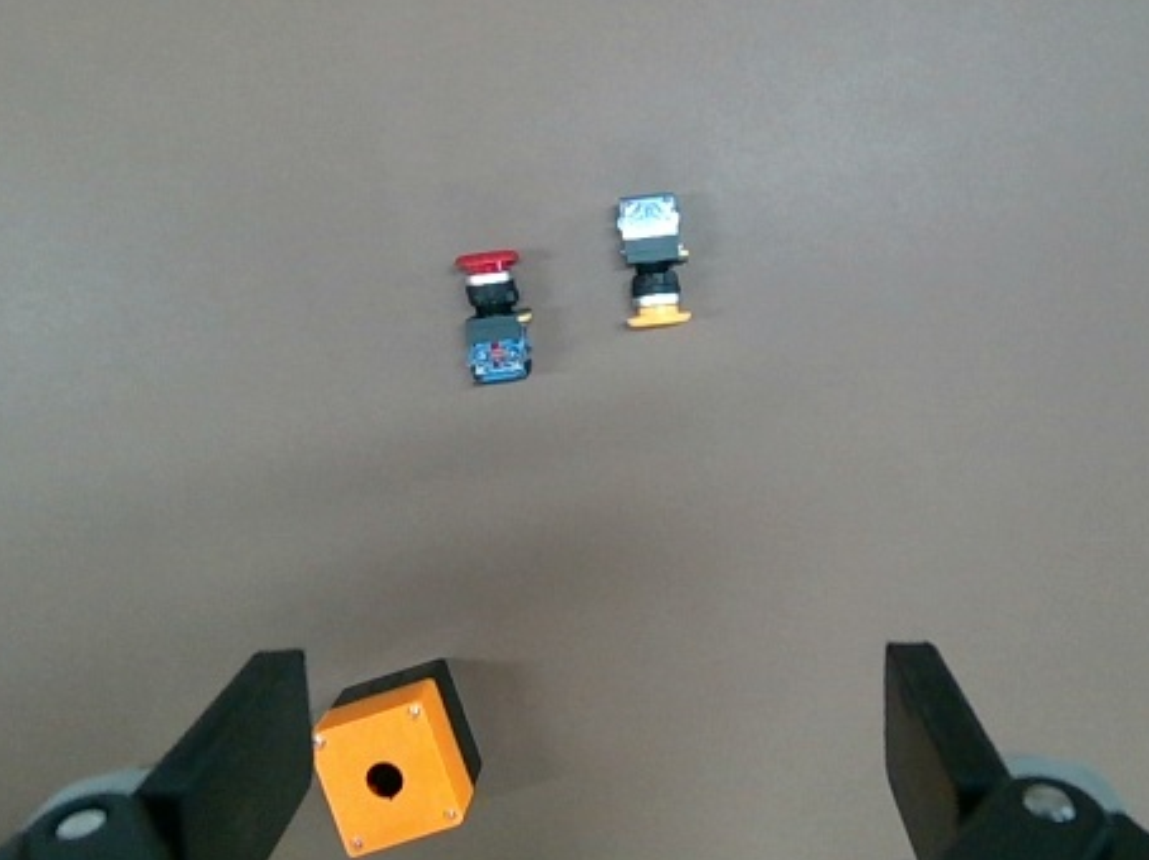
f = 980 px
For a two-finger grasp, how wide is the orange box @ (393,747)?
Options: 0.138 metres | 0.089 metres
0.089 metres
